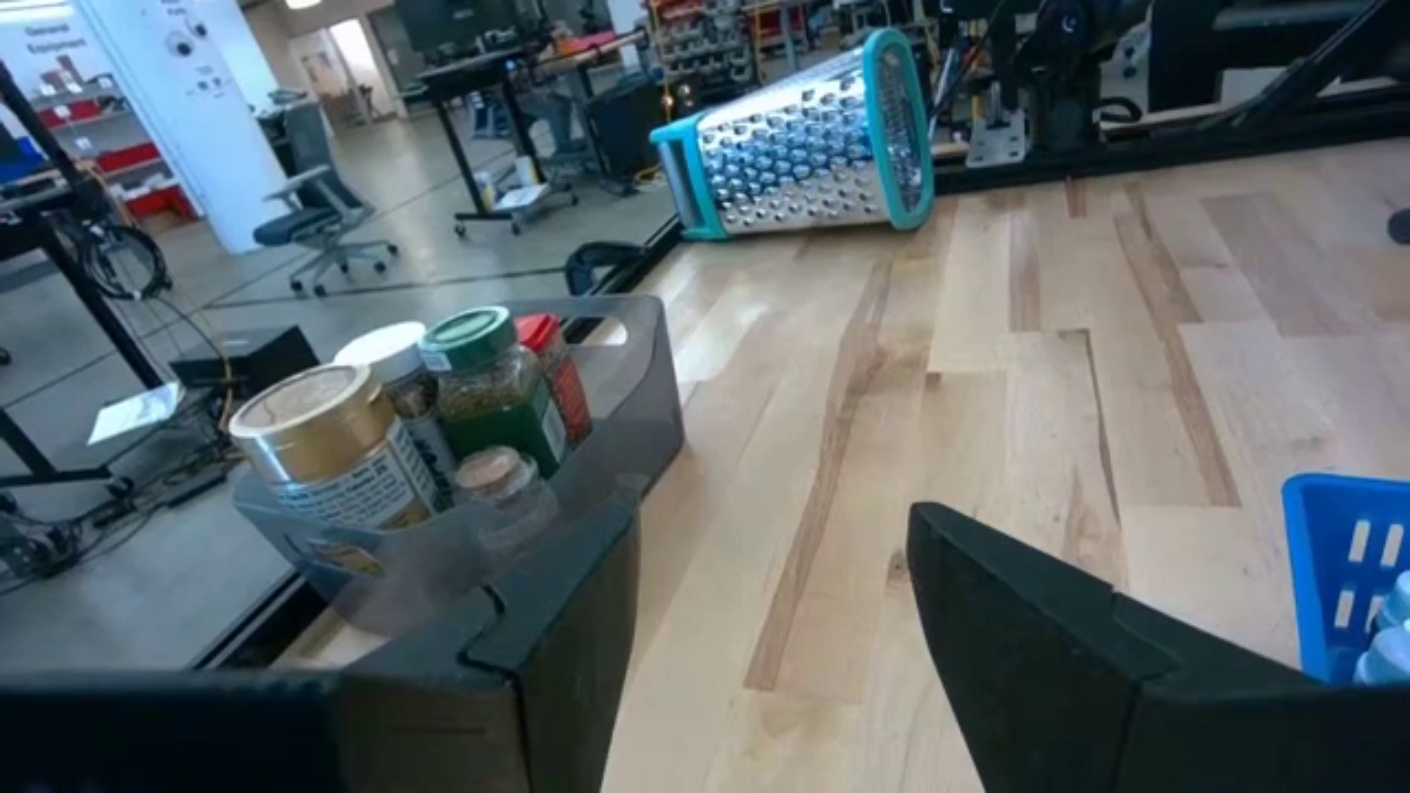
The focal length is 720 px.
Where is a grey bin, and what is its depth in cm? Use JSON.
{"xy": [437, 562], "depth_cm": 27.3}
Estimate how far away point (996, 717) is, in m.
0.080
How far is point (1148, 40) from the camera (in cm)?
79.2
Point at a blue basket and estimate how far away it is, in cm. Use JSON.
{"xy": [1349, 514], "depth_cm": 20.6}
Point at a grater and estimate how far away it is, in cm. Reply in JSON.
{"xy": [805, 157], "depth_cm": 59.8}
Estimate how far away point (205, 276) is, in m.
4.935
